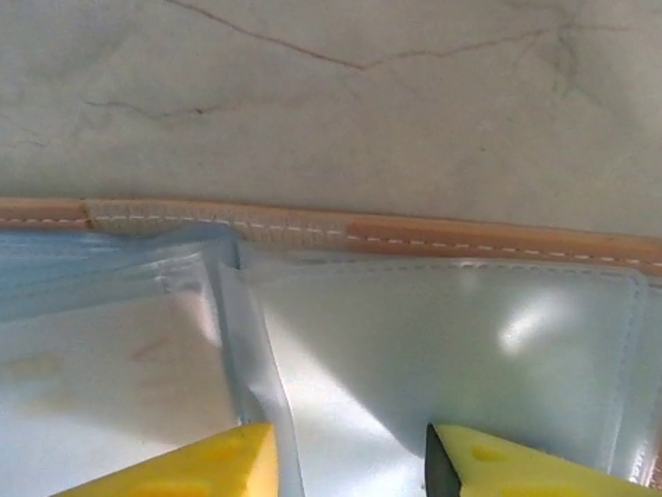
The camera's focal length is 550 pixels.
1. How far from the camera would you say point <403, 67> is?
The camera is 6.6 cm from point <403, 67>.
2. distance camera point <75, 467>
Approximately 11.3 cm.
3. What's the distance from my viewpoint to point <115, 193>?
It's 9.2 cm away.
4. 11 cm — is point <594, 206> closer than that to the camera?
Yes.
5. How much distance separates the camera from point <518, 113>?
It's 6.5 cm away.
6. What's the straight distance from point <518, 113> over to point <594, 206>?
Just about 1.6 cm.
